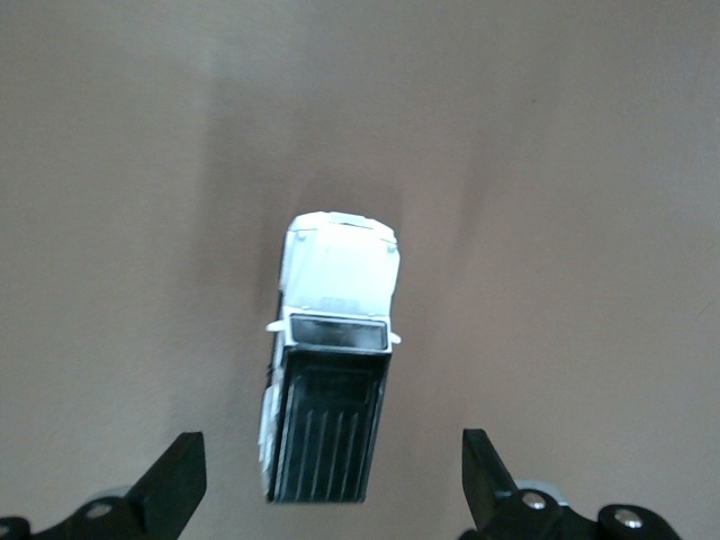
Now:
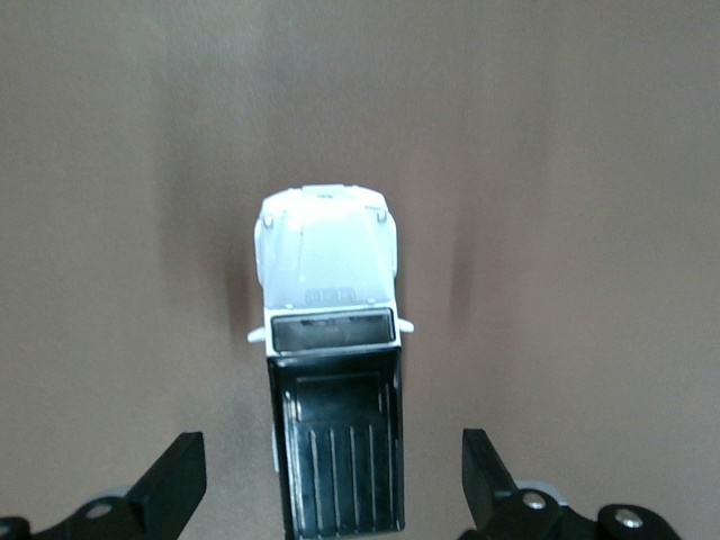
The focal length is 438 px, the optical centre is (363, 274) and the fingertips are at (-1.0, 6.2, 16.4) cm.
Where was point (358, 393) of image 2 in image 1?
[351, 385]
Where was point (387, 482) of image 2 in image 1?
[360, 460]
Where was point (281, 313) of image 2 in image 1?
[299, 311]
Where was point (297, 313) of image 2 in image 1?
[312, 313]
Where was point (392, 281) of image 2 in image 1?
[389, 299]
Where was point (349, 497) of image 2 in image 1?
[327, 470]
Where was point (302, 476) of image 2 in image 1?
[293, 447]
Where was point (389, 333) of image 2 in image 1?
[383, 342]
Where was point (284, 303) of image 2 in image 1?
[302, 304]
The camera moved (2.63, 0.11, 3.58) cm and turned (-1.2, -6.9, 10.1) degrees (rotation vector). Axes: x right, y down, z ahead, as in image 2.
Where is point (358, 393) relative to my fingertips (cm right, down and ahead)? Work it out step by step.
Match in image 1: (351, 385)
Lens distortion: small
With the camera's turn undone = (351, 385) rotated by (1.2, 6.9, -10.1) degrees = (422, 372)
Parallax in x = 422 - 358 = 64 px
Pixels from centre = 422 - 363 = 59 px
Depth = (focal length · move right - pixels from centre · move ahead) / parallax = (438 · 2.63 - 59 · 3.58) / 64 = (1151.94 - 211.22) / 64 = 940.72 / 64 = 14.7 cm
Right of the camera = (x - centre x) · depth / focal length = (358 - 363) · 14.7 / 438 = -0.2 cm
Down from the camera = (y - centre y) · depth / focal length = (393 - 274) · 14.7 / 438 = 4.0 cm
Offset = (right, down, depth) - fingertips = (-0.2, 4.0, 14.7) - (-1.0, 6.2, 16.4) = (0.8, -2.2, -1.7) cm
Would closing now pinch that exact spot? no
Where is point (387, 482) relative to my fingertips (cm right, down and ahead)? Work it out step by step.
Match in image 1: (360, 460)
Lens distortion: small
With the camera's turn undone = (360, 460) rotated by (1.2, 6.9, -10.1) degrees = (445, 444)
Parallax in x = 445 - 387 = 58 px
Pixels from centre = 445 - 363 = 82 px
Depth = (focal length · move right - pixels from centre · move ahead) / parallax = (438 · 2.63 - 82 · 3.58) / 58 = (1151.94 - 293.56) / 58 = 858.38 / 58 = 14.8 cm
Right of the camera = (x - centre x) · depth / focal length = (387 - 363) · 14.8 / 438 = 0.8 cm
Down from the camera = (y - centre y) · depth / focal length = (482 - 274) · 14.8 / 438 = 7.0 cm
Offset = (right, down, depth) - fingertips = (0.8, 7.0, 14.8) - (-1.0, 6.2, 16.4) = (1.8, 0.8, -1.6) cm
Would closing now pinch that exact spot? yes
